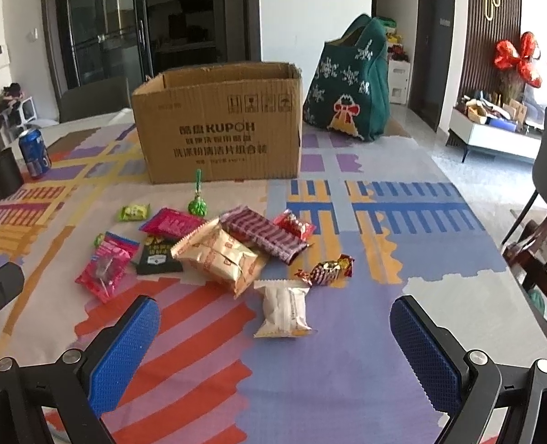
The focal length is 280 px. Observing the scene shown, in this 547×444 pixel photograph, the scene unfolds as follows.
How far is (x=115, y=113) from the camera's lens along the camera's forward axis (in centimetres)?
78.6

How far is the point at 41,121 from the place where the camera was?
1492mm

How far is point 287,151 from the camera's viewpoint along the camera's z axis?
1.230 feet

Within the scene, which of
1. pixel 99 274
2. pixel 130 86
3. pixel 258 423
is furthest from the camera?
pixel 130 86

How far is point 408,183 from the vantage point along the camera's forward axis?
396 millimetres

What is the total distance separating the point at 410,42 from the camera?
9.000 feet

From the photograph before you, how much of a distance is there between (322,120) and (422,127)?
2.68 meters

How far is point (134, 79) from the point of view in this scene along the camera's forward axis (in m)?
1.54

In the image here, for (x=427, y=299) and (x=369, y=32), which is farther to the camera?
(x=369, y=32)

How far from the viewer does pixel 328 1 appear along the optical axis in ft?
3.60

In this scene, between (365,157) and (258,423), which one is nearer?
(258,423)

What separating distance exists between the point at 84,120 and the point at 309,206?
912 millimetres

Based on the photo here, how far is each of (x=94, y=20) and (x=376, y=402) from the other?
2.22 m

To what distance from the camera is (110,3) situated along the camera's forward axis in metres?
1.16

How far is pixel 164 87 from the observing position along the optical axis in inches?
16.87

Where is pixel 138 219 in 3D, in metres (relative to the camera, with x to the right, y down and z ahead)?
(-0.179, -0.003, 0.341)

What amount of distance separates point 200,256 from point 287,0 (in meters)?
1.46

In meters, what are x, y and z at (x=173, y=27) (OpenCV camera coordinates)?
(-1.375, -2.626, 2.963)

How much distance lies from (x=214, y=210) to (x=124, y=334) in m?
0.28

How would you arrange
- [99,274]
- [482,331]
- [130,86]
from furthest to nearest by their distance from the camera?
[130,86], [99,274], [482,331]

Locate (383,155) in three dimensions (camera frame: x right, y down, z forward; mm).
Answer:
(198, -120, 468)

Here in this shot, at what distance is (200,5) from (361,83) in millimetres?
3637

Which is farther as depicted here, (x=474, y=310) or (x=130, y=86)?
(x=130, y=86)
